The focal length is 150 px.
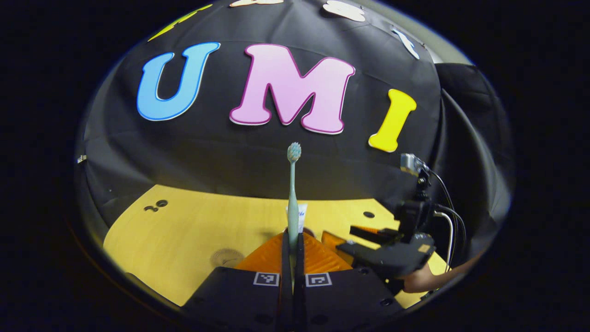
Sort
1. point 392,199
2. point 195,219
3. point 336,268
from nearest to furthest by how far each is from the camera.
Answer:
point 336,268 → point 195,219 → point 392,199

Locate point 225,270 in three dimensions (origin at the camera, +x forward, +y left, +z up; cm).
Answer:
(6.0, 4.0, -6.7)

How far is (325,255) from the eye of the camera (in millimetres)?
91

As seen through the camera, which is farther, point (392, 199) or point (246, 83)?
point (392, 199)

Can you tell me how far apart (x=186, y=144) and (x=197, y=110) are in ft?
0.435

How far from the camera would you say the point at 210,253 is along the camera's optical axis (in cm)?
26.7

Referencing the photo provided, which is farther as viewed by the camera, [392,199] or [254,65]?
[392,199]

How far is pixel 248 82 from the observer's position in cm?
33.8

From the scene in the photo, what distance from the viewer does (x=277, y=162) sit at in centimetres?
50.2

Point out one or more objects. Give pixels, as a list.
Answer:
- white toothpaste tube (301, 216)
- pale green toothbrush (292, 194)

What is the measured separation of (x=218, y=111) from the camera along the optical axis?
362 millimetres

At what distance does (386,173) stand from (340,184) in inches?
9.92

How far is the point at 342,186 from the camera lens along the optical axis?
59.9 centimetres

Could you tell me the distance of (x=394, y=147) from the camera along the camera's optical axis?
536 mm

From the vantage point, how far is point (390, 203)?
0.695m

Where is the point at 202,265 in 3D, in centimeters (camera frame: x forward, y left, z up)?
(22.2, 21.3, -25.2)

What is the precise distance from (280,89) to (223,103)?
6.83 inches

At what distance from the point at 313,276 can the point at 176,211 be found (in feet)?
1.714
